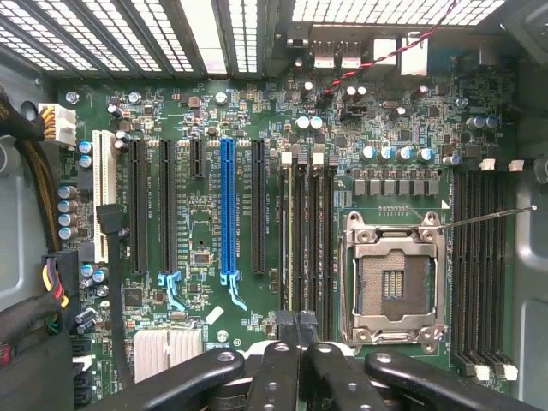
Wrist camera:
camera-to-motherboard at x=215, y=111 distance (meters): 0.232
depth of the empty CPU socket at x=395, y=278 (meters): 0.240
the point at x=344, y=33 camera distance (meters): 0.207
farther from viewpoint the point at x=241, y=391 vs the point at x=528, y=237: point at x=528, y=237
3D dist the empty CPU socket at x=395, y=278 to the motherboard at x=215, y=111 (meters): 0.173
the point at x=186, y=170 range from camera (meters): 0.233
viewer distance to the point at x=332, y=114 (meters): 0.236
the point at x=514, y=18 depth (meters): 0.187
